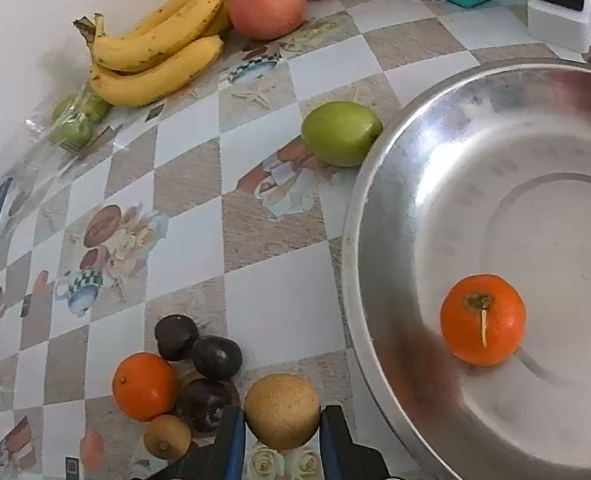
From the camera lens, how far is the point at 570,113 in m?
0.17

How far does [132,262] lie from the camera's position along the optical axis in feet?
0.88

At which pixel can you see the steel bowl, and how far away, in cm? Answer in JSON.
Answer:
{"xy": [558, 202], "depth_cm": 16.2}

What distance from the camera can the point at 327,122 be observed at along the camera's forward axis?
0.663 feet

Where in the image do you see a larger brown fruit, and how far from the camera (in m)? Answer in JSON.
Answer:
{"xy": [281, 411], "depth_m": 0.107}

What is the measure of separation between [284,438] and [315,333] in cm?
8.1

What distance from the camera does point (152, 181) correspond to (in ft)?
0.99

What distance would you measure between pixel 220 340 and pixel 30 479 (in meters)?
0.24

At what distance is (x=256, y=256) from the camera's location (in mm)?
221

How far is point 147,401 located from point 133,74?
0.34m

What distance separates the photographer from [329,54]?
0.28 m

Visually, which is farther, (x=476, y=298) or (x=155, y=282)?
(x=155, y=282)

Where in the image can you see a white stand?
[557, 27]

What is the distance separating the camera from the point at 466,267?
0.17 m

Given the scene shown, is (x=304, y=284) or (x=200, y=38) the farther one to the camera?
(x=200, y=38)

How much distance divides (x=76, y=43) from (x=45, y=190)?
0.704 ft

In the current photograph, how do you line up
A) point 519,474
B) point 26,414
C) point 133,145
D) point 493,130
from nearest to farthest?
point 519,474 < point 493,130 < point 26,414 < point 133,145

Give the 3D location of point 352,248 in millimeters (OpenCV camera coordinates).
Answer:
(24, 3, 161)

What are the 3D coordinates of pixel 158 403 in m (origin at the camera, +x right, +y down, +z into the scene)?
(-0.073, 0.084, 0.178)

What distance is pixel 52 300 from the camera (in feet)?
0.99

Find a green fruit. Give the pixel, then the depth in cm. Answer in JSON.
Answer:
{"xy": [340, 131], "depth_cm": 19.7}
